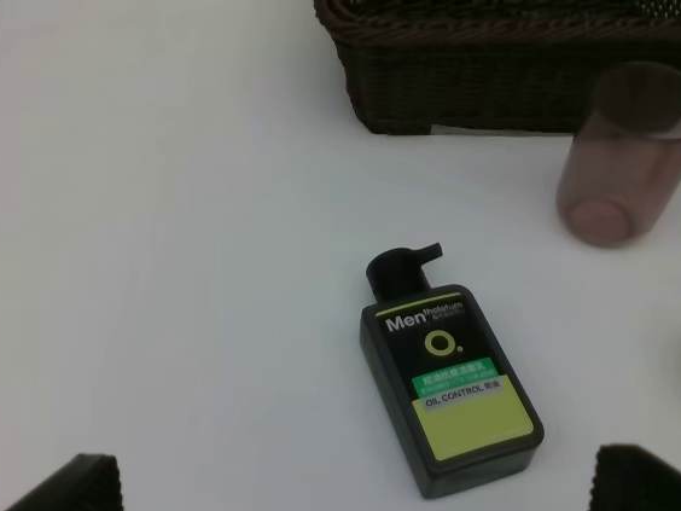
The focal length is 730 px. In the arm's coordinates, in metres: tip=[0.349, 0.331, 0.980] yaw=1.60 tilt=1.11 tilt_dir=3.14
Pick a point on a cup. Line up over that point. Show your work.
Cup: at (630, 155)
Spot straight below the gripper: below the picture
Error right in the picture ≈ 0.169 m
Error up in the picture ≈ 0.261 m
Picture right, in the arm's axes = (cos(yaw), sin(yaw)) = (cos(1.60), sin(1.60)) = (-0.029, 1.000)
Picture up, in the arm's axes = (-sin(yaw), cos(yaw)) = (-1.000, -0.029)
Move = error right * picture right + error up * picture up = 0.169 * (-0.029, 1.000) + 0.261 * (-1.000, -0.029) = (-0.266, 0.161) m
Target = tip + move = (0.349, 0.331) + (-0.266, 0.161) = (0.083, 0.492) m
Length of the move = sqrt((-0.266)^2 + 0.161^2) = 0.311 m
Lined up before the move (within 0.02 m)? 0.311 >= 0.02, so no
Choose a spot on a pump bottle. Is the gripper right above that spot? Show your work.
Pump bottle: at (449, 393)
Spot straight below the gripper: below the picture
Error right in the picture ≈ 0.067 m
Error up in the picture ≈ 0.146 m
Picture right, in the arm's axes = (cos(yaw), sin(yaw)) = (cos(1.60), sin(1.60)) = (-0.029, 1.000)
Picture up, in the arm's axes = (-sin(yaw), cos(yaw)) = (-1.000, -0.029)
Move = error right * picture right + error up * picture up = 0.067 * (-0.029, 1.000) + 0.146 * (-1.000, -0.029) = (-0.148, 0.063) m
Target = tip + move = (0.349, 0.331) + (-0.148, 0.063) = (0.201, 0.394) m
Length of the move = sqrt((-0.148)^2 + 0.063^2) = 0.161 m
Lined up (within 0.02 m)? 0.161 >= 0.02, so no
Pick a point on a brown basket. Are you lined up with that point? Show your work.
Brown basket: at (511, 61)
Spot straight below the gripper: below the picture
Error right in the picture ≈ 0.122 m
Error up in the picture ≈ 0.363 m
Picture right, in the arm's axes = (cos(yaw), sin(yaw)) = (cos(1.60), sin(1.60)) = (-0.029, 1.000)
Picture up, in the arm's axes = (-sin(yaw), cos(yaw)) = (-1.000, -0.029)
Move = error right * picture right + error up * picture up = 0.122 * (-0.029, 1.000) + 0.363 * (-1.000, -0.029) = (-0.367, 0.111) m
Target = tip + move = (0.349, 0.331) + (-0.367, 0.111) = (-0.018, 0.442) m
Length of the move = sqrt((-0.367)^2 + 0.111^2) = 0.383 m
Lined up (within 0.02 m)? 0.383 >= 0.02, so no
